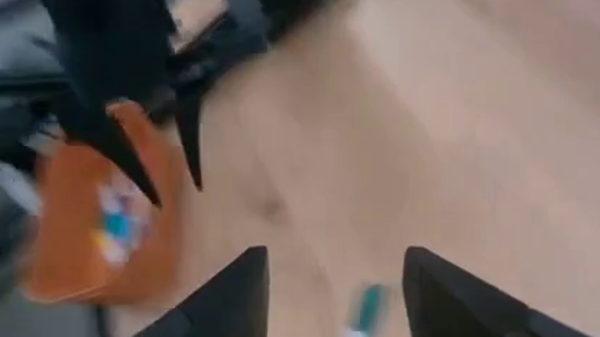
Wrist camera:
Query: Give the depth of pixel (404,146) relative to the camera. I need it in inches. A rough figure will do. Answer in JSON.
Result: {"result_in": 16}
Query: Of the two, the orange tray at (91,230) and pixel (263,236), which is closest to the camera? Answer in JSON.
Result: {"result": "pixel (263,236)"}
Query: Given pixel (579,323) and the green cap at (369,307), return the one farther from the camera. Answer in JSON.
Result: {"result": "green cap at (369,307)"}
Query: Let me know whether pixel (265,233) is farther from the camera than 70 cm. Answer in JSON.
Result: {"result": false}
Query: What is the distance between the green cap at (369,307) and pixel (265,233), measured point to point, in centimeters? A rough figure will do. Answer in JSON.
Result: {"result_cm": 12}
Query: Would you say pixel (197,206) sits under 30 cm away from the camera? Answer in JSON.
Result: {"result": false}
